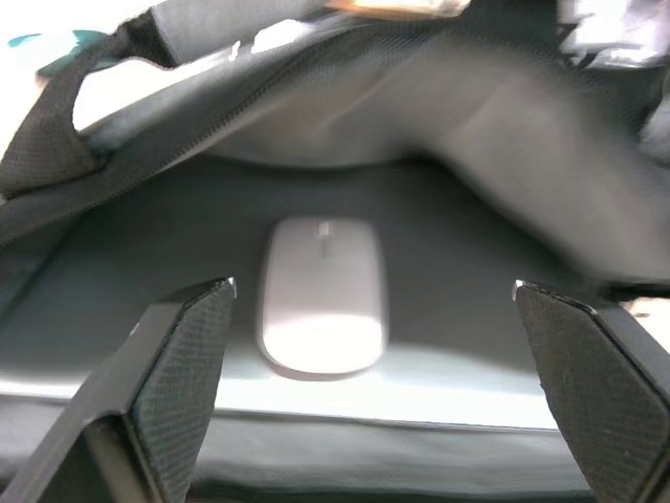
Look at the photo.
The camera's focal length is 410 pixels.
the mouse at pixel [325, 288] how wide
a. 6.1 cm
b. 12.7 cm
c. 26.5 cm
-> a
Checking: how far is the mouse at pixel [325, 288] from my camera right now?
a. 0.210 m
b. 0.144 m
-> a
